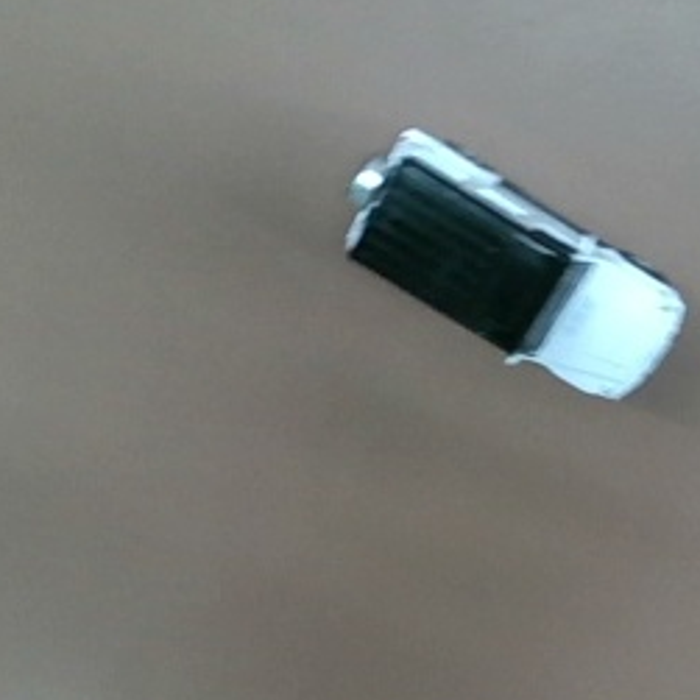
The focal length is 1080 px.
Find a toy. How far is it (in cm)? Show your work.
Position in the image: (514, 302)
Edges: (358, 176), (659, 362)
Apparent size = √((659 - 358)² + (362 - 176)²) = 354 px
Real size ≈ 13.0 cm
Distance = focal length × real size / apparent size = 1080 × 13.0 / 354 = 39.7 cm
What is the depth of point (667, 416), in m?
0.441
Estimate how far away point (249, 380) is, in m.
0.453
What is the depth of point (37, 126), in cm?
42.2
